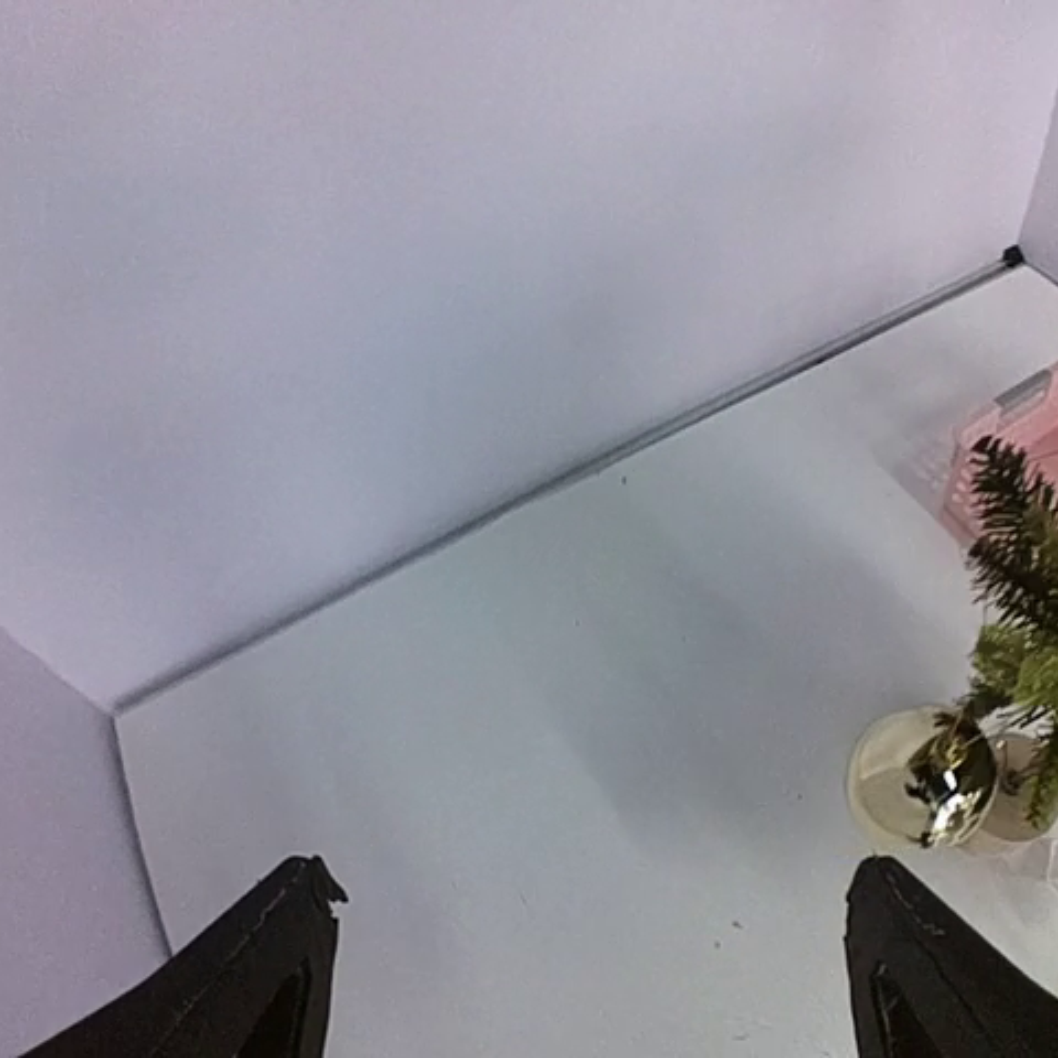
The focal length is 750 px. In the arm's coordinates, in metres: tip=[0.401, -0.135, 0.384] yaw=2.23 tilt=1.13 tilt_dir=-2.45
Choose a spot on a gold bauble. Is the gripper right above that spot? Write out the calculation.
Gold bauble: pixel (922, 770)
Spot straight below the gripper: (637, 1007)
Gap right in the picture ≈ 0.103 m
Gap up in the picture ≈ 0.062 m
Picture right, in the arm's axes = (cos(yaw), sin(yaw)) = (cos(2.23), sin(2.23)) = (-0.612, 0.790)
Picture up, in the arm's axes = (-sin(yaw), cos(yaw)) = (-0.790, -0.612)
Move = gap right × picture right + gap up × picture up = 0.103 × (-0.612, 0.790) + 0.062 × (-0.790, -0.612) = (-0.112, 0.043) m
Goal = tip + move = (0.401, -0.135) + (-0.112, 0.043) = (0.289, -0.092) m
Length of the move = √((-0.112)² + 0.043²) = 0.120 m
Lined up (within 0.02 m)? 0.120 ≥ 0.02, so no
